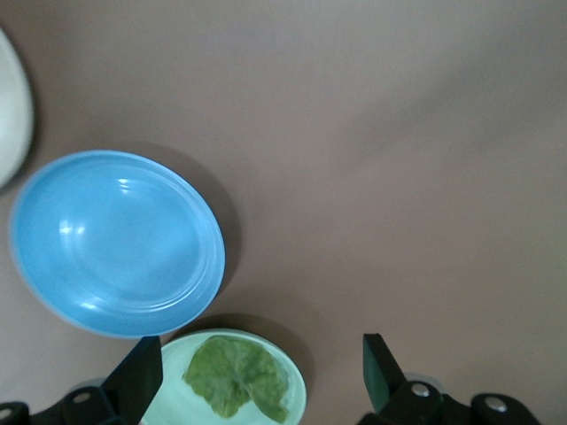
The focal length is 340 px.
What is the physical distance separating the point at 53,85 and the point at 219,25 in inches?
5.99

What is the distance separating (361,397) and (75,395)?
0.399 m

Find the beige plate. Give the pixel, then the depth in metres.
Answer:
(13, 106), 0.289 metres

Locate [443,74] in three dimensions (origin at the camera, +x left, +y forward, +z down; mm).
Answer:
(-139, 300, -123)

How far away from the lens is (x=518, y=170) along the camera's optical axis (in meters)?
0.332

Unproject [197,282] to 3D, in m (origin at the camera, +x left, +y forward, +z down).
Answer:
(0.090, 0.347, 0.069)

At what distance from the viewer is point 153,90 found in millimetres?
296

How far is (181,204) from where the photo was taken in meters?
0.316

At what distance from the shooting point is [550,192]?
0.341 meters

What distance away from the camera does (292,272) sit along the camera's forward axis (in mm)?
363

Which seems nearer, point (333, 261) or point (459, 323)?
point (333, 261)

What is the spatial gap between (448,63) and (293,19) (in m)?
0.139

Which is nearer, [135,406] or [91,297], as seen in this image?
[135,406]

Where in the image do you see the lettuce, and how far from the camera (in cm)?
(237,376), 38.8 cm

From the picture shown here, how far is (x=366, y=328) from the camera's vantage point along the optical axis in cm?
39.0

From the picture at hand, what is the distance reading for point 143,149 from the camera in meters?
0.314

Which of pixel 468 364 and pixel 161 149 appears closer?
pixel 161 149

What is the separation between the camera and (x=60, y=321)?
0.378m

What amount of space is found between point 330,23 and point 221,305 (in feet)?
0.965
